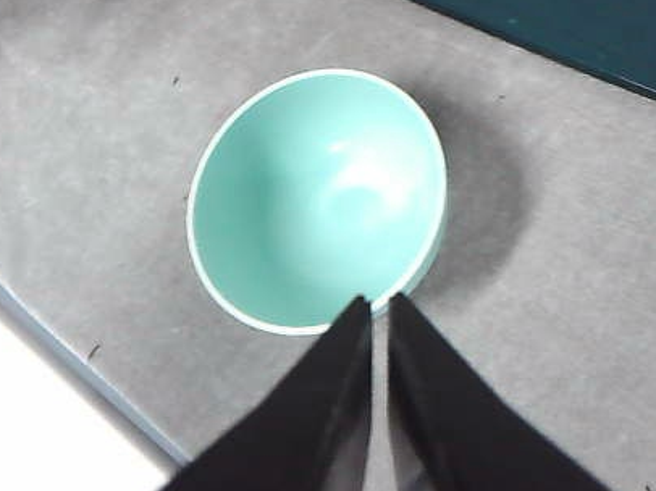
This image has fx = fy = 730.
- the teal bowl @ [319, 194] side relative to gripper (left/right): Left
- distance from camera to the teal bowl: 0.371 metres
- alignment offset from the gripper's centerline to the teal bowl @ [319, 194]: Left: 0.030 metres and down: 0.086 metres
